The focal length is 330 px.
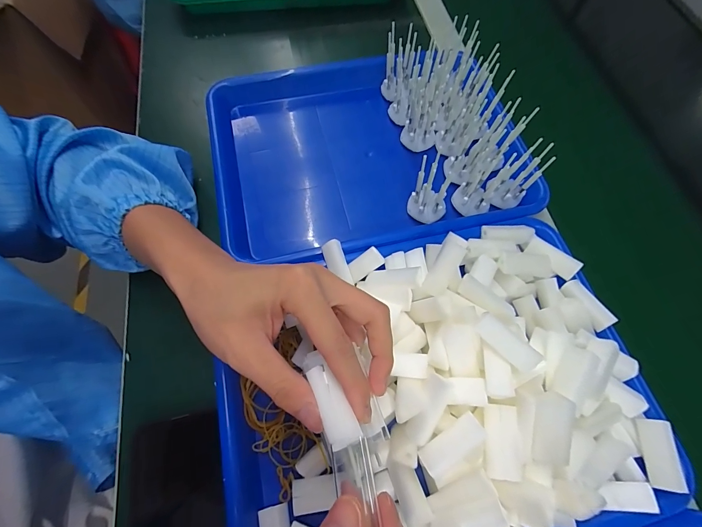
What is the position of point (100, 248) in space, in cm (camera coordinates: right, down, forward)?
(-20.8, -1.3, 27.1)

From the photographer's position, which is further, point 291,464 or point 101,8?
point 101,8

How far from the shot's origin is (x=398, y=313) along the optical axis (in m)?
0.259

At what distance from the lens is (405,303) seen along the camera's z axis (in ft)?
0.849

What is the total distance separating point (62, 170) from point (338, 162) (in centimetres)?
25.4

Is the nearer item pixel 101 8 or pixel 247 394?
pixel 247 394

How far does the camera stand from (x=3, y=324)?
0.226 m

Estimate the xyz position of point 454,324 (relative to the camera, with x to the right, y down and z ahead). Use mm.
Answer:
(78, 45, 244)

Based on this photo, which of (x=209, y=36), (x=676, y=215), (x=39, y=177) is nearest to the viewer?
(x=39, y=177)

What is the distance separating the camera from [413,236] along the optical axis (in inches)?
12.12

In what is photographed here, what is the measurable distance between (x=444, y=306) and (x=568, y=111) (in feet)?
3.099

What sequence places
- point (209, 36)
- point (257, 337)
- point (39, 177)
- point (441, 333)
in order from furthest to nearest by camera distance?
point (209, 36) → point (39, 177) → point (441, 333) → point (257, 337)

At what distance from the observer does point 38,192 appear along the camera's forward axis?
276 mm

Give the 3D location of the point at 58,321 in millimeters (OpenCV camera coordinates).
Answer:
(-233, 46, 259)

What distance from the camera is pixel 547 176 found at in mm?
940

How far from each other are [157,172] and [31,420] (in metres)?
0.205

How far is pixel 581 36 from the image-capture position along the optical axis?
1224 millimetres

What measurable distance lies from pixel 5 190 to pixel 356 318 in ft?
0.955

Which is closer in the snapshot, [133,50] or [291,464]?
[291,464]

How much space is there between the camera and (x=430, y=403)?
0.734 feet

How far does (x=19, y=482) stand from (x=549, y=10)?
1752 mm

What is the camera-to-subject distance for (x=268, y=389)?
0.603 ft

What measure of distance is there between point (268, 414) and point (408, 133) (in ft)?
1.048
